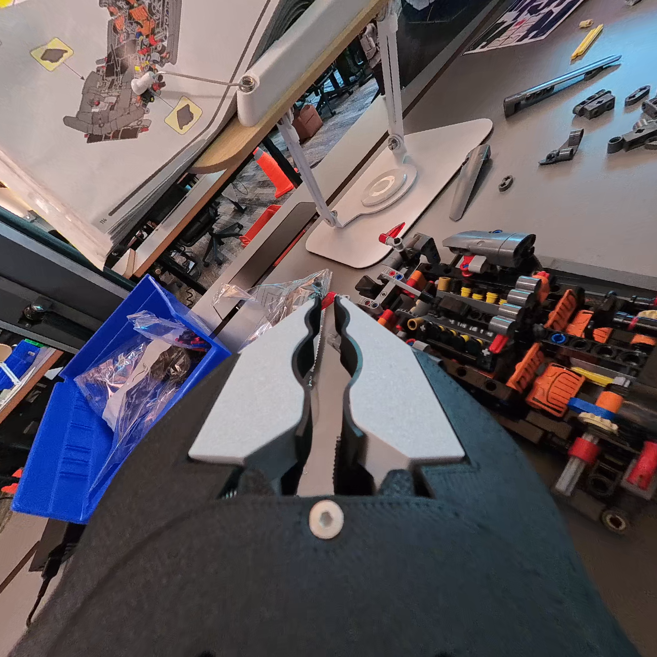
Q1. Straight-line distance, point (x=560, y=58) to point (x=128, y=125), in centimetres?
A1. About 43.6 centimetres

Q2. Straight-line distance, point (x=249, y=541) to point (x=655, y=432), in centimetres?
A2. About 13.4 centimetres

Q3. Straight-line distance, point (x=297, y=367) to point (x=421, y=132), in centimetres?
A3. About 43.1 centimetres

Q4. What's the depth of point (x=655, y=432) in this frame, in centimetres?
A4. About 9.4 centimetres

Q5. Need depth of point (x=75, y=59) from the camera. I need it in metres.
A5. About 0.219 metres

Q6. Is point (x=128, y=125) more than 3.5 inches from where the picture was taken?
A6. Yes

